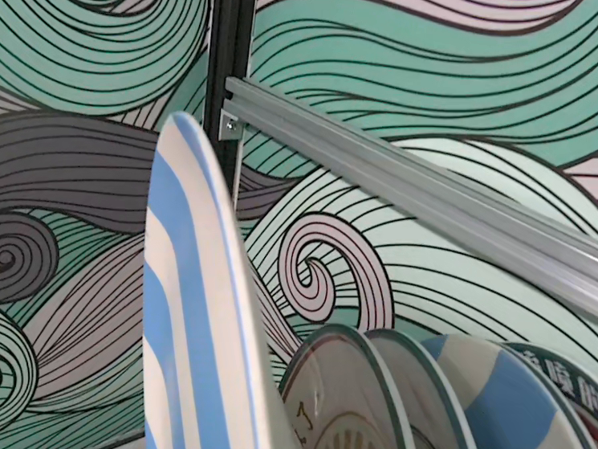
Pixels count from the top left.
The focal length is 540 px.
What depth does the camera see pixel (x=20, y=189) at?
50.1 centimeters
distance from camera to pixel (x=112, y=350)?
62.8 centimeters
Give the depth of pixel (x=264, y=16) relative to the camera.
55.0 centimeters
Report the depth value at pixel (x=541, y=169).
36.3 centimeters
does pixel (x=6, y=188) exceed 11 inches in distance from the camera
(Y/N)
Y
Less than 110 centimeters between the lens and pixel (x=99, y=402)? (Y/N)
Y
